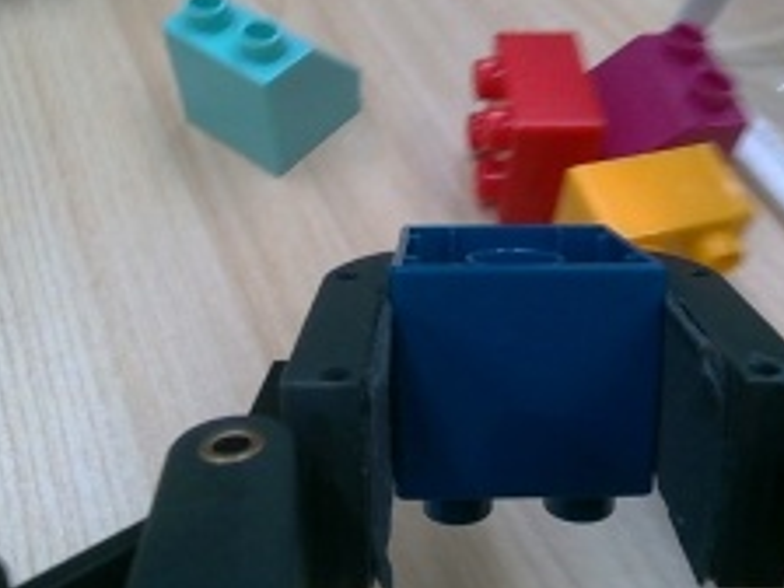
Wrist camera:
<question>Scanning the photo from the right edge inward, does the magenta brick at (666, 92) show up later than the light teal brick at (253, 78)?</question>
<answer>no</answer>
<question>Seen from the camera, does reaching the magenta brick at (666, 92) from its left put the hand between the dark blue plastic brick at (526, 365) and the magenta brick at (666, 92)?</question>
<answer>yes</answer>
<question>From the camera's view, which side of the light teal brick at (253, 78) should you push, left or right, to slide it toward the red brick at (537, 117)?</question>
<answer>left</answer>
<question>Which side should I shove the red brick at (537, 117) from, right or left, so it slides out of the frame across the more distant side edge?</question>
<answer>right</answer>
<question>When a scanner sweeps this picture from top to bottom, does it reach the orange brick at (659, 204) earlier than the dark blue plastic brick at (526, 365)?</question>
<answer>yes</answer>
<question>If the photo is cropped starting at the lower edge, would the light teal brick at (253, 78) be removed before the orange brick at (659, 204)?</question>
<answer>no</answer>
